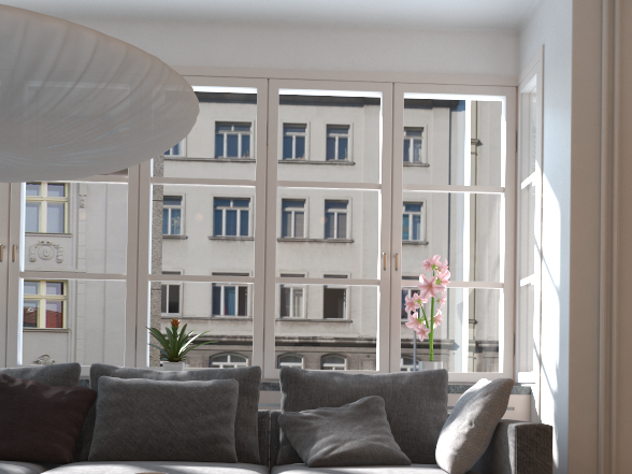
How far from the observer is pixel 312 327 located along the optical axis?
59263 millimetres

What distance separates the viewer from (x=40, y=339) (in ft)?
199

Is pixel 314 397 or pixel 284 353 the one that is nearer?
pixel 314 397

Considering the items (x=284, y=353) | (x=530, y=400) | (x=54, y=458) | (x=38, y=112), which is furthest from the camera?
(x=284, y=353)

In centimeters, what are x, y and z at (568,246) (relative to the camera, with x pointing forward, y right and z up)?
(436, 115, -5)

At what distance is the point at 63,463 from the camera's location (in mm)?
4108

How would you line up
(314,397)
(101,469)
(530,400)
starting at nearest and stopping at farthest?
(101,469) → (314,397) → (530,400)

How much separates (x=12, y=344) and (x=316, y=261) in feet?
180

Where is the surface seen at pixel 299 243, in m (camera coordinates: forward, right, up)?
(60.30, -1.04, -0.44)

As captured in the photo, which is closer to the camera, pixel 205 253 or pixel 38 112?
pixel 38 112

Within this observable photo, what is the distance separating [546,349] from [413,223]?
2147 inches

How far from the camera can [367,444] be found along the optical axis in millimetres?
4071

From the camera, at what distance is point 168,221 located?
6193 cm

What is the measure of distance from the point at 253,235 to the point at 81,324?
12.3m

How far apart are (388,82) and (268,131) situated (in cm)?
72

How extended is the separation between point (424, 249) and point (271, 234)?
5367 centimetres

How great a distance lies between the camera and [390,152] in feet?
17.5

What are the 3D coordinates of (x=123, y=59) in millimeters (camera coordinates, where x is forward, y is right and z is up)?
(2499, -488, 443)

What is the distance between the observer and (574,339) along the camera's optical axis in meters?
4.27

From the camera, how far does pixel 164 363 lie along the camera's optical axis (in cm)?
489

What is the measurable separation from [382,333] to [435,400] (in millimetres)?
755

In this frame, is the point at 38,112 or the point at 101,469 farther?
the point at 101,469

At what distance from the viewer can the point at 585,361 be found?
425 centimetres
